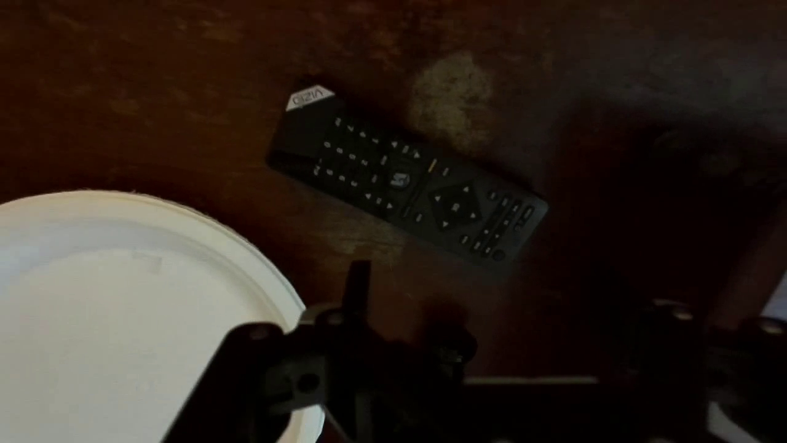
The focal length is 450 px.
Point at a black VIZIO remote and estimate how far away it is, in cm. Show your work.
Location: (364, 162)
Opposite edges: (281, 119), (529, 236)
Span in the image = sqrt((529 - 281)^2 + (236 - 119)^2) = 274 px
Physical span: about 16.3 cm
Depth = focal length * physical span / span in the image = 450 * 16.3 / 274 = 26.8 cm
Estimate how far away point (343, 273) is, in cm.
31.9
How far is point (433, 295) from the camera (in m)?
0.326
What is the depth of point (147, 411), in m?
0.324
